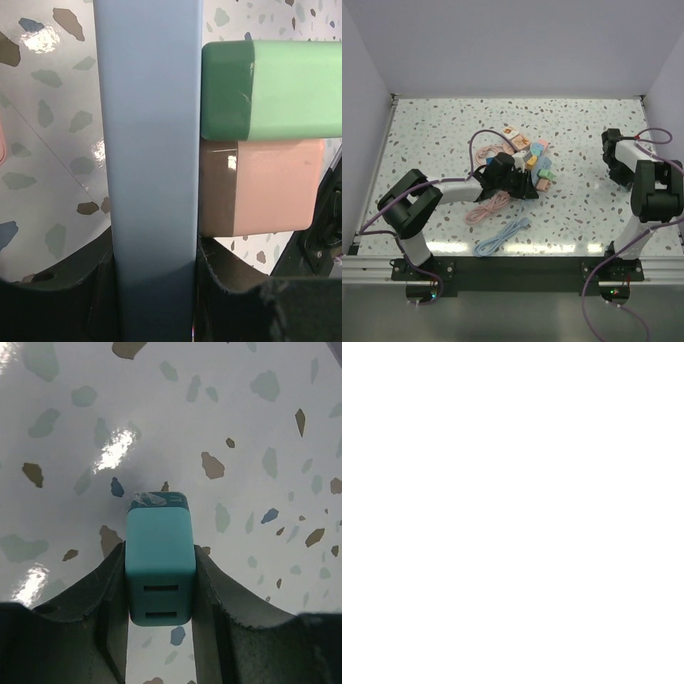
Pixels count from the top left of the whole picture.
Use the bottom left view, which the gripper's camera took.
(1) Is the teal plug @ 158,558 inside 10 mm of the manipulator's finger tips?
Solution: No.
